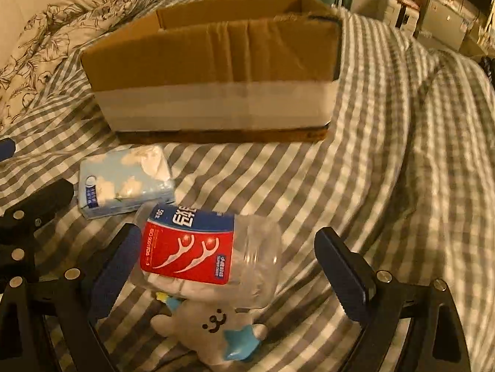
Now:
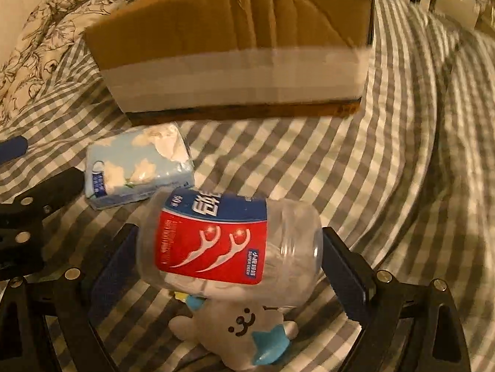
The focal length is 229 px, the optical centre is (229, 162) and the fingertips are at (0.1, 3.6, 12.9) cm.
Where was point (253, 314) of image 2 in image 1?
[225, 315]
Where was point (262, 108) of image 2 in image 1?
[238, 133]
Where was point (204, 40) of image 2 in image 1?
[187, 72]
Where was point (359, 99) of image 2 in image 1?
[326, 126]
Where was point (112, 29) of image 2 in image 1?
[104, 55]
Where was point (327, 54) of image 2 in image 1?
[295, 88]
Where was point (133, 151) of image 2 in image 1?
[122, 168]
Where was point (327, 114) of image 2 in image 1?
[297, 139]
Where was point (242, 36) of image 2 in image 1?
[221, 70]
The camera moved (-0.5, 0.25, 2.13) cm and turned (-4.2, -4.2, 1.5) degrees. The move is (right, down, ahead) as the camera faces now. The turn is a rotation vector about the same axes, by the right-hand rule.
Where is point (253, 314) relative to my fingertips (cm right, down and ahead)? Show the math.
Match in image 1: (225, 315)
Lens distortion: significant, but it mostly cancels in the depth
Without the rotation = (225, 315) rotated by (4.2, 4.2, -1.5) degrees = (245, 292)
Parallax in y = 292 - 314 = -22 px
Pixels from centre = 292 - 162 = 130 px
Depth = (focal length * move down - pixels from centre * move ahead) / parallax = (229 * 0.25 - 130 * 2.13) / (-22) = (57.25 - 276.9) / (-22) = -219.65 / (-22) = 10.0 cm
Right of the camera ≈ 1.3 cm
Down from the camera ≈ 7.9 cm
Offset = (right, down, depth) - fingertips = (1.3, 7.9, 10.0) - (0.1, 3.6, 12.9) = (1.2, 4.3, -2.9) cm
Would the fingertips close on that exact spot? no
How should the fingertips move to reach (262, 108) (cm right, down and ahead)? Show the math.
Match in image 1: (238, 133)
Lens distortion: small
Without the rotation = (238, 133) rotated by (4.2, 4.2, -1.5) degrees = (254, 115)
Parallax in x = 254 - 262 = -8 px, too small to triangulate
Estimated depth ≈ 17.0 cm
Right of the camera ≈ 2.6 cm
Down from the camera ≈ -4.2 cm
Offset = (right, down, depth) - fingertips = (2.6, -4.2, 17.0) - (0.1, 3.6, 12.9) = (2.5, -7.8, 4.1) cm
Would the fingertips close on that exact spot? no
